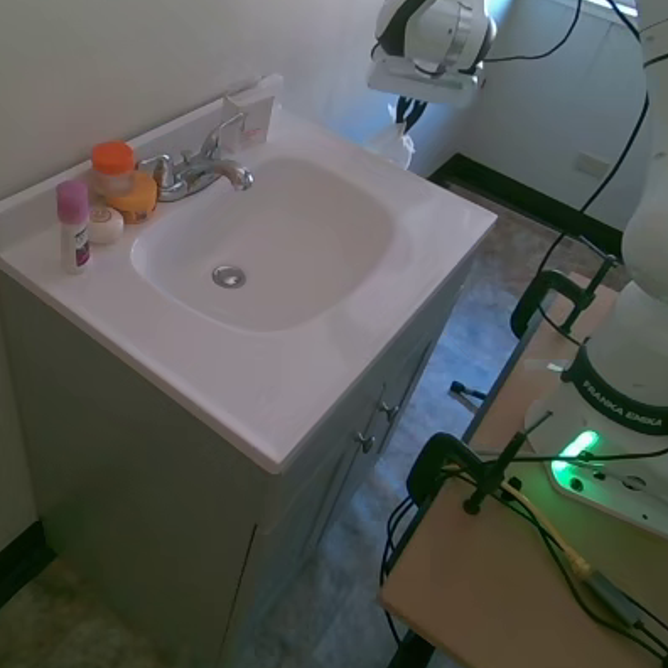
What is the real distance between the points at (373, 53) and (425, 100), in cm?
13.7
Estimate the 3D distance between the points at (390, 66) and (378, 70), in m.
0.021
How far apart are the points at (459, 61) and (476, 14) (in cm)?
7.0
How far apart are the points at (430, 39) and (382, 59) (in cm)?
17.8
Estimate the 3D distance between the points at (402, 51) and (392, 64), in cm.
16.9
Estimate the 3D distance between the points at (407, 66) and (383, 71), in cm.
4.2
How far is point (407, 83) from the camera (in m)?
1.205
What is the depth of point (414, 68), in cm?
117.7
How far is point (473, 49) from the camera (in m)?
1.016
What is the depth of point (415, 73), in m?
1.191
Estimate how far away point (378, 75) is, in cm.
120.0
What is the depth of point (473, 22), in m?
1.003
